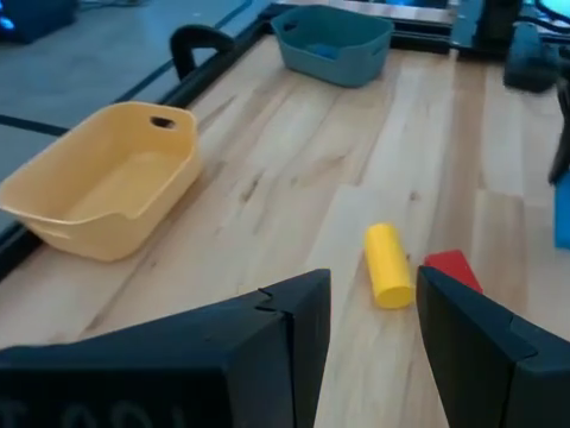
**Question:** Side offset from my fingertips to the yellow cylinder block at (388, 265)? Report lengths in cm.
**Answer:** right: 2.7 cm

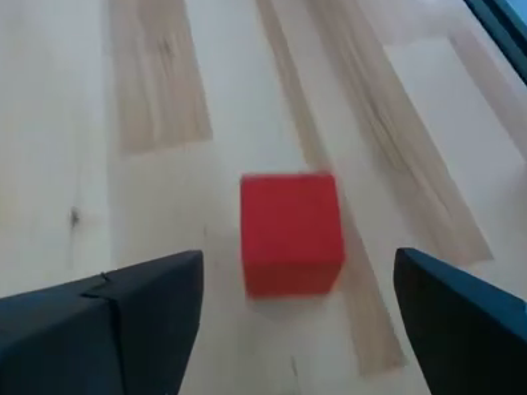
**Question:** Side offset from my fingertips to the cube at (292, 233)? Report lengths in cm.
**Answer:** left: 0.1 cm

